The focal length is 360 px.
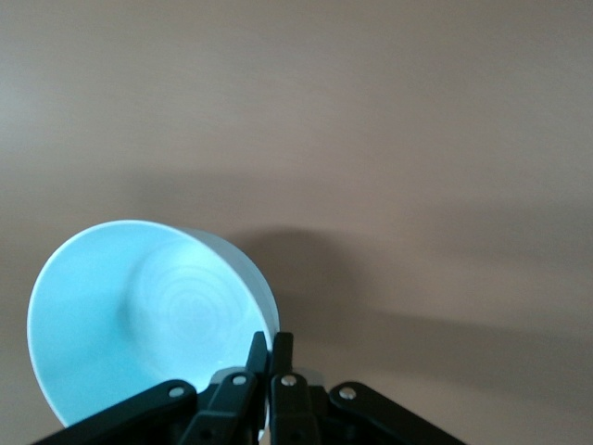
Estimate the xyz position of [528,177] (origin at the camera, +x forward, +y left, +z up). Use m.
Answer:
(0.177, -0.114, 0.023)

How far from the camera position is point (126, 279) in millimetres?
195

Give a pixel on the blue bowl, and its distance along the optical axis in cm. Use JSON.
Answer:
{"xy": [139, 316], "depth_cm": 20.2}

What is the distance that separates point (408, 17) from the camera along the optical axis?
179 millimetres

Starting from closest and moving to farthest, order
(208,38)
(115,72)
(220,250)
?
(220,250) → (208,38) → (115,72)

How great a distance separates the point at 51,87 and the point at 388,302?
0.877 ft

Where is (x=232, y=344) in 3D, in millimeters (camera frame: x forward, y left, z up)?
(198, 37, -67)

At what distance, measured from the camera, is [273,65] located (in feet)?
0.663

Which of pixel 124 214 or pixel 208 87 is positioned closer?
pixel 208 87

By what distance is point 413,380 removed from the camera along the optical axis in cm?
21.0

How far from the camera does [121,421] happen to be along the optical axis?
0.097 metres

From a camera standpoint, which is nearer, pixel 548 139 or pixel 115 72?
pixel 548 139

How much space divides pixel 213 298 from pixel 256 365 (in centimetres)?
7.4

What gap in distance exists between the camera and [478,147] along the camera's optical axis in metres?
0.181

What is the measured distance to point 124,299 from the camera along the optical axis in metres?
0.199

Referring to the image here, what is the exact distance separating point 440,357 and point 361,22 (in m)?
0.188

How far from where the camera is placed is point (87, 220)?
25.9cm

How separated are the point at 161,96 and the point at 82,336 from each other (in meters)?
0.147
